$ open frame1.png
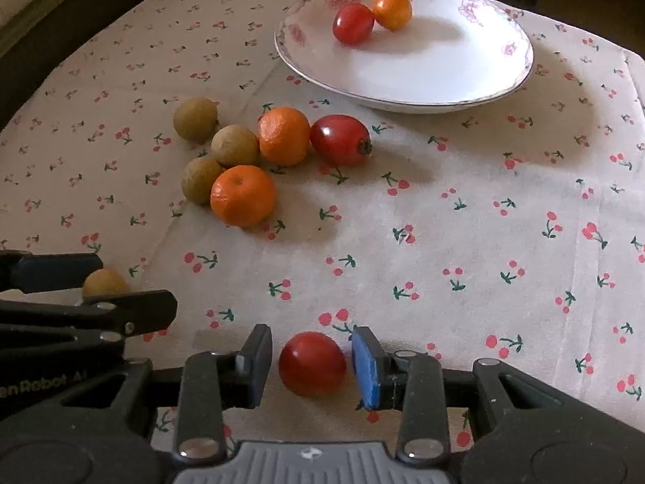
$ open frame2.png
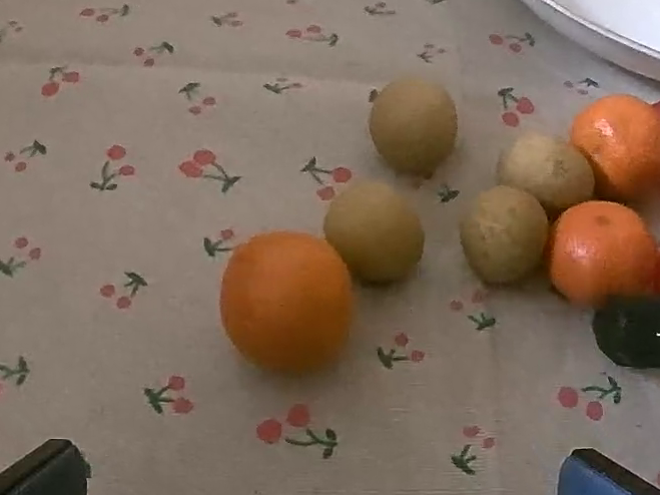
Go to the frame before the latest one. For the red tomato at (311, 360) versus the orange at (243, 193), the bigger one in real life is the orange.
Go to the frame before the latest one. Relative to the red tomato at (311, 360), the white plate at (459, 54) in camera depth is farther.
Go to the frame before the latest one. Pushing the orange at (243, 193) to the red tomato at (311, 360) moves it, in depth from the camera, closer
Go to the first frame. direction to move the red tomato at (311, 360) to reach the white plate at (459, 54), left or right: right
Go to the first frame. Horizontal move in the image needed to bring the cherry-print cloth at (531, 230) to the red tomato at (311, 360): left.
